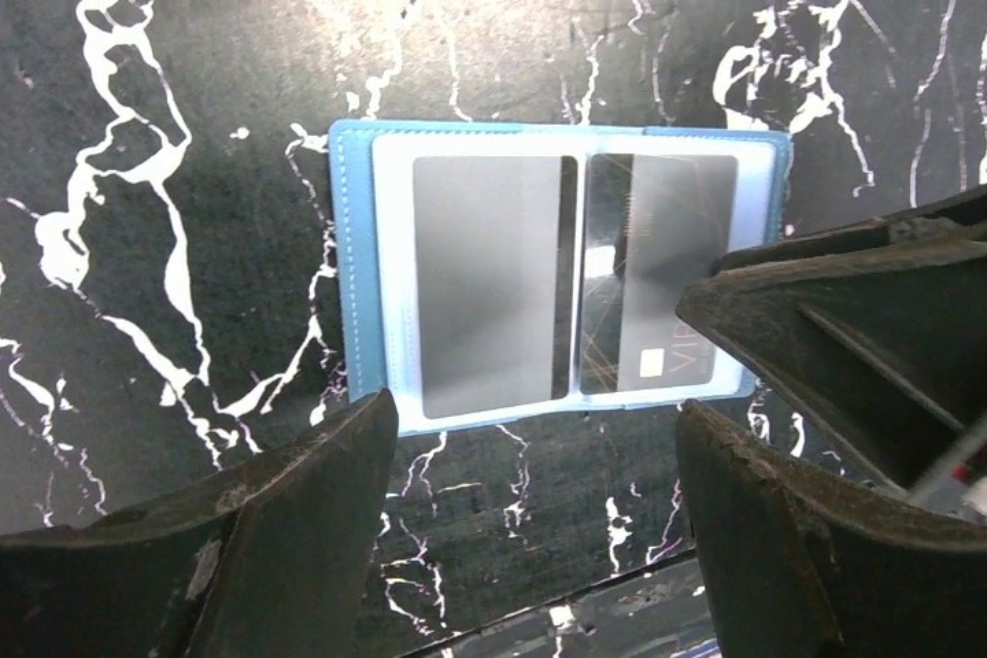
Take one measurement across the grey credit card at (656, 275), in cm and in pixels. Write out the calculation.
Real span ≈ 8.4 cm
Edge pixels: (652, 388), (662, 157)
Span in pixels = sqrt((662 - 652)^2 + (388 - 157)^2) = 231 px
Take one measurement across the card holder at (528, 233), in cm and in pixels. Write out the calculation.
Real span ≈ 9.8 cm
Edge pixels: (555, 410), (560, 126)
Span in pixels = sqrt((560 - 555)^2 + (410 - 126)^2) = 284 px
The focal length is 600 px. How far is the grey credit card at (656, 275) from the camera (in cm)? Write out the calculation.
Distance = focal length * real span / span in pixels = 600 * 8.4 / 231 = 21.8 cm
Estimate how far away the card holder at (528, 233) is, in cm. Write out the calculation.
Distance = focal length * real span / span in pixels = 600 * 9.8 / 284 = 20.7 cm
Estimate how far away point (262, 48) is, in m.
0.16
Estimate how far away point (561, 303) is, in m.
0.20
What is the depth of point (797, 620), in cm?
7.8
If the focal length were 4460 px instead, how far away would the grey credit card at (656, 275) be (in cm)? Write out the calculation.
Distance = focal length * real span / span in pixels = 4460 * 8.4 / 231 = 162.2 cm
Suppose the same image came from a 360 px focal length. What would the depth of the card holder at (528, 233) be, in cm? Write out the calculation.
Distance = focal length * real span / span in pixels = 360 * 9.8 / 284 = 12.4 cm
